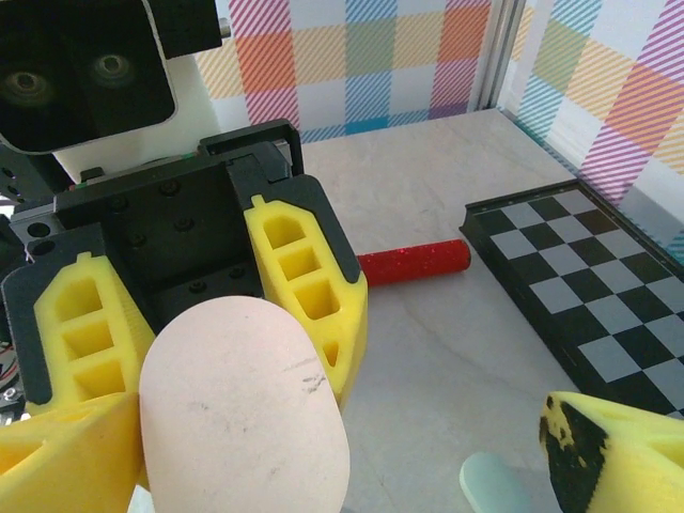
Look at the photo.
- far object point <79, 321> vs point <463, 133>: Point <463, 133>
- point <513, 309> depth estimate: 0.482 m
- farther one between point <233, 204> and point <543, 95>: Point <543, 95>
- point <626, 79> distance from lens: 0.560 m
